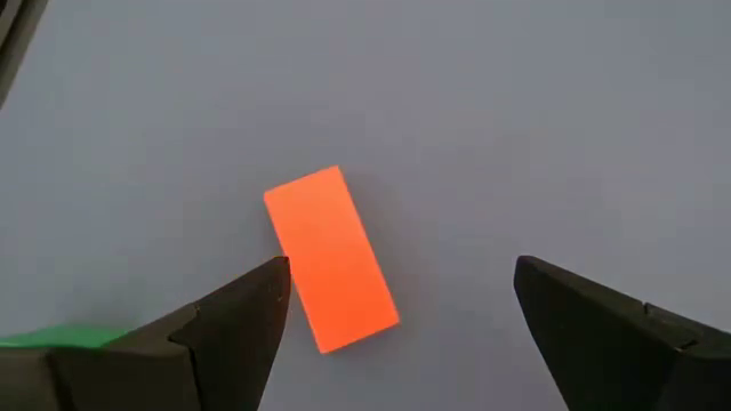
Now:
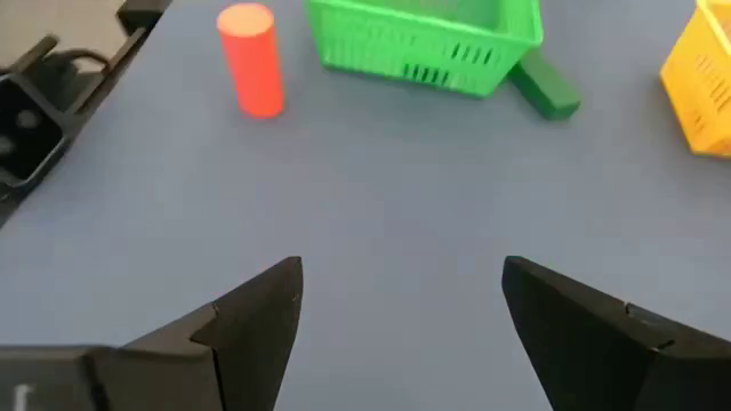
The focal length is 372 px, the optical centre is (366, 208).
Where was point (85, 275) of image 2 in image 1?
[166, 39]
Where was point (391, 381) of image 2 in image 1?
[501, 155]
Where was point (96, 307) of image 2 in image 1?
[185, 72]
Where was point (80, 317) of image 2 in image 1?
[171, 82]
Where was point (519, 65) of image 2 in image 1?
out of view
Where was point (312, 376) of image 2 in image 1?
[416, 146]
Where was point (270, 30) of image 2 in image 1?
out of view
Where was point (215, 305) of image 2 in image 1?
on the gripper
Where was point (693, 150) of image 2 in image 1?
out of view
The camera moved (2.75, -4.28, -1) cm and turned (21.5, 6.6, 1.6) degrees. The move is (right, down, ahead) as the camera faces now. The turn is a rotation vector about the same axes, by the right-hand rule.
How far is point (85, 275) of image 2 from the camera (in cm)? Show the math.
Same point in image 1: (166, 39)
Lens distortion: small
Without the rotation = (166, 39) rotated by (-21.5, -6.6, -1.6) degrees = (126, 189)
Shift in y = 189 − 275 = -86 px
Pixels from centre = 189 − 208 = -19 px
Depth = (focal length × move down − pixels from centre × move ahead) ÷ shift = (372 × (-4.28) − (-19) × (-1)) ÷ (-86) = (-1592.16 − 19) ÷ (-86) = -1611.16 ÷ (-86) = 18.7 cm
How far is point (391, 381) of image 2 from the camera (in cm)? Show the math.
Same point in image 1: (501, 155)
Lens distortion: small
Without the rotation = (501, 155) rotated by (-21.5, -6.6, -1.6) degrees = (456, 293)
Shift in y = 293 − 381 = -88 px
Pixels from centre = 293 − 208 = 85 px
Depth = (focal length × move down − pixels from centre × move ahead) ÷ shift = (372 × (-4.28) − 85 × (-1)) ÷ (-88) = (-1592.16 − (-85)) ÷ (-88) = -1507.16 ÷ (-88) = 17.1 cm
